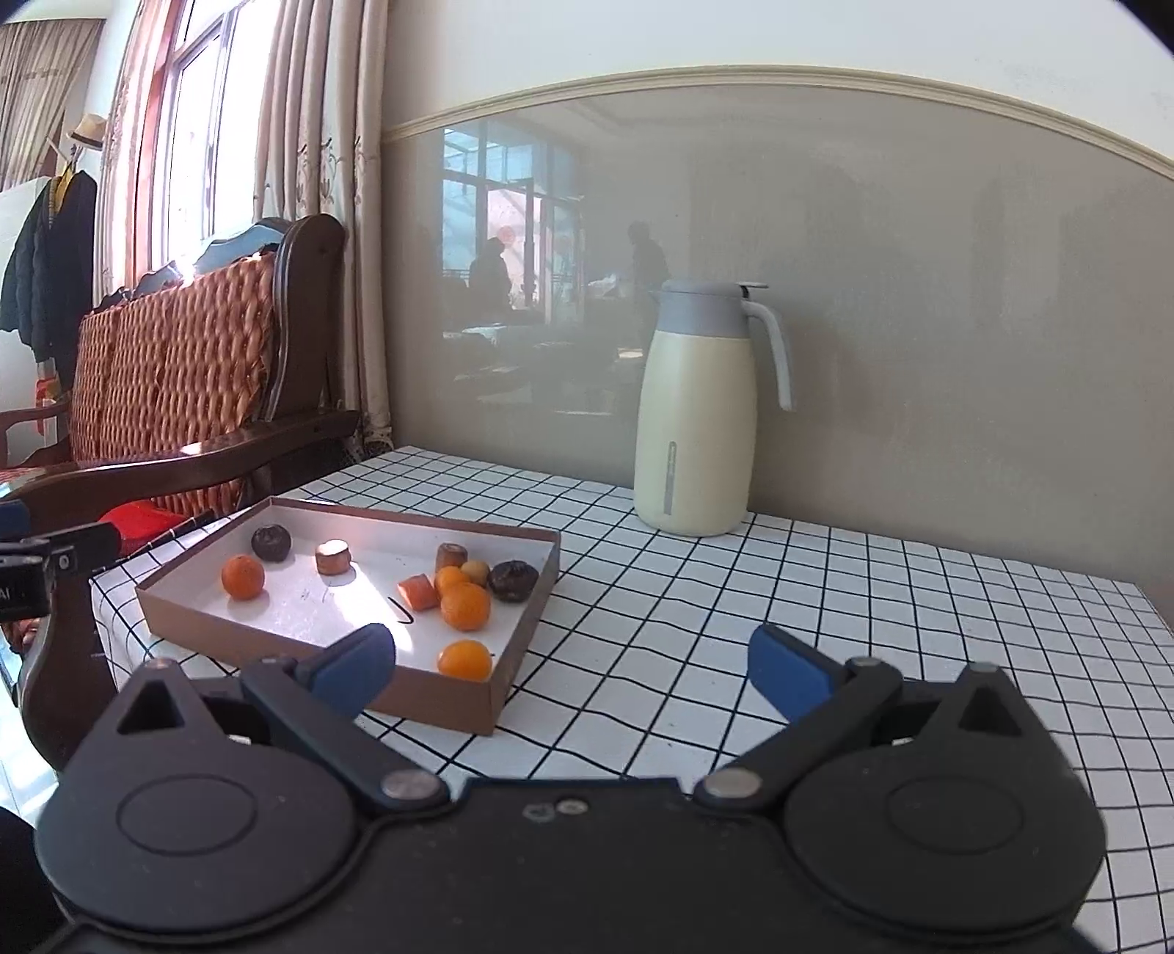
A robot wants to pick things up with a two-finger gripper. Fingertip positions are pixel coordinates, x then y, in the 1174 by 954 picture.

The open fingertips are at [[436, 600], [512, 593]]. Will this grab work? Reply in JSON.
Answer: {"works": false, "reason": "misses"}

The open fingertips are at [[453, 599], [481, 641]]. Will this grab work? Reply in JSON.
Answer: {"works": false, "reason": "blocked"}

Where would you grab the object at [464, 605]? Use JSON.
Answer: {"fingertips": [[434, 629], [496, 607]]}

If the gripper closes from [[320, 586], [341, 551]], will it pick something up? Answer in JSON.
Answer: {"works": true}

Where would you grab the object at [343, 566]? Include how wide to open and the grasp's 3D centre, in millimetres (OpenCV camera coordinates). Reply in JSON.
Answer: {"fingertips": [[308, 573], [363, 563]], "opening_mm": 55, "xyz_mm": [-224, 65, 481]}

